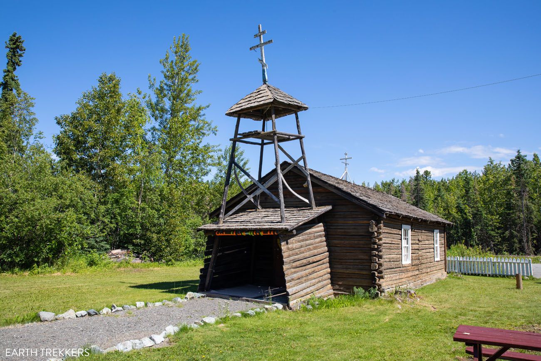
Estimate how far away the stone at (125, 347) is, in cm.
738.3
